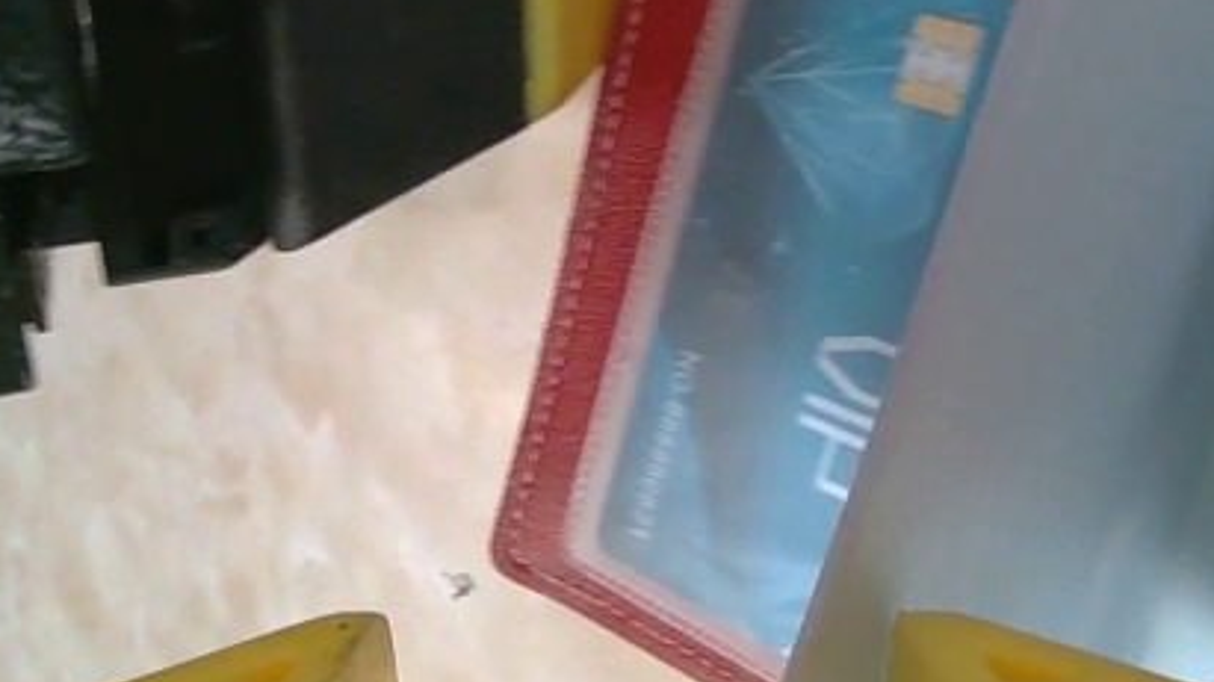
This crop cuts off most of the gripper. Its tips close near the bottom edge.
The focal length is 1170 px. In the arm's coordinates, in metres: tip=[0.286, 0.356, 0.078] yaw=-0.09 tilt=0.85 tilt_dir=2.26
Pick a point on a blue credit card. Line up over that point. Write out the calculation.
Blue credit card: pixel (849, 93)
Where the gripper would land: (969, 558)
Error right in the image ≈ -0.007 m
Error up in the image ≈ 0.058 m
Image right, in the arm's axes = (cos(yaw), sin(yaw)) = (cos(-0.09), sin(-0.09)) = (0.996, -0.090)
Image up, in the arm's axes = (-sin(yaw), cos(yaw)) = (0.090, 0.996)
Move = error right · image right + error up · image up = -0.007 · (0.996, -0.090) + 0.058 · (0.090, 0.996) = (-0.002, 0.058) m
New position = tip + move = (0.286, 0.356) + (-0.002, 0.058) = (0.284, 0.414) m
Distance to move = √((-0.002)² + 0.058²) = 0.058 m
Lined up already (within 0.02 m)? 0.058 ≥ 0.02, so no
